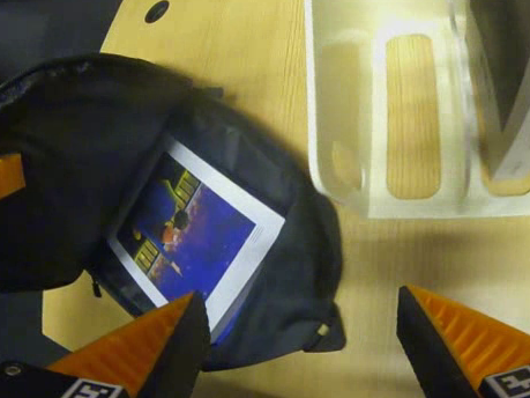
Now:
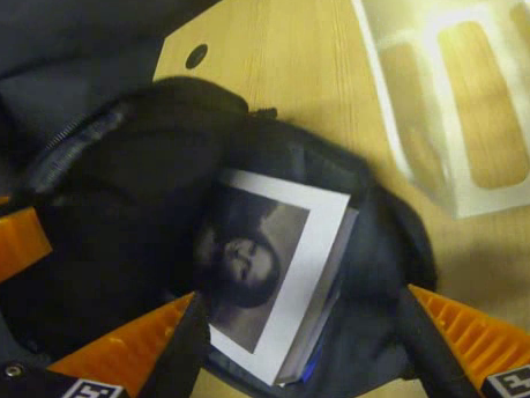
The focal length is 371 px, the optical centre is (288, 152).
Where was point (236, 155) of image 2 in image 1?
[177, 127]
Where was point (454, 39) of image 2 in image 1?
[401, 50]
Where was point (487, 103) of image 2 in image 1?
[417, 118]
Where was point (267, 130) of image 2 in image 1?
[209, 108]
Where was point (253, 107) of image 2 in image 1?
[199, 80]
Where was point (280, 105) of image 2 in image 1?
[227, 79]
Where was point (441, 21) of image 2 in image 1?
[394, 29]
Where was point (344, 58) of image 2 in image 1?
[296, 45]
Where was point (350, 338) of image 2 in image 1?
[263, 310]
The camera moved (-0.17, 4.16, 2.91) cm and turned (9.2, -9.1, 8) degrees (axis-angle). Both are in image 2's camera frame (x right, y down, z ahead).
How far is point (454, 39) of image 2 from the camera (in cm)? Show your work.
Match in image 1: (401, 50)
Lens distortion: too large to triangulate
Depth by eye ≈ 31.1 cm
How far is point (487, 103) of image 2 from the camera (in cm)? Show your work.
Match in image 1: (417, 118)
Lens distortion: too large to triangulate
Depth by eye ≈ 27.2 cm
